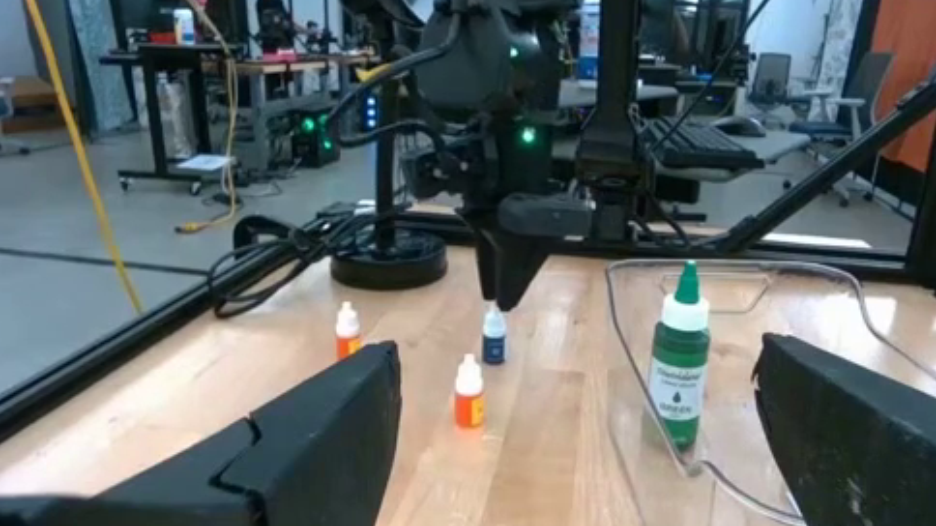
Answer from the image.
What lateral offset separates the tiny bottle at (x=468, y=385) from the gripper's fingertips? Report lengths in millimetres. 43 mm left
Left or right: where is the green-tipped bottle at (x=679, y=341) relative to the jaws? right
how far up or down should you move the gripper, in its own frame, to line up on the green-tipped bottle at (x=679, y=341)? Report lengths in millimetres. 132 mm down
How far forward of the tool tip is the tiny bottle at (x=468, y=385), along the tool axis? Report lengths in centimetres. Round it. ~27 cm
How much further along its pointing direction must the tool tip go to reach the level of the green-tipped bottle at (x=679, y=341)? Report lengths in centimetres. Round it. ~25 cm
